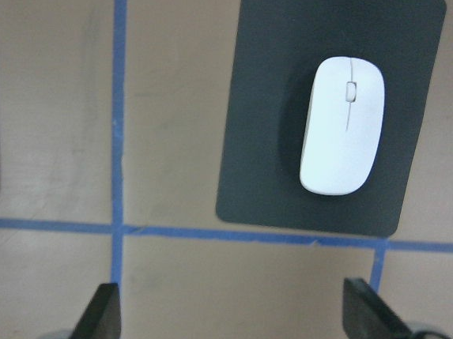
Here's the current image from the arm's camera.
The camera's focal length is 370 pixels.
In this image, the depth of the mouse at pixel [346, 101] is roughly 29 cm.
In the camera picture, the vertical way to aim at the mouse at pixel [346, 101] is up.
With respect to the gripper tips, the lateral displacement of the mouse at pixel [346, 101] is 10 cm right.
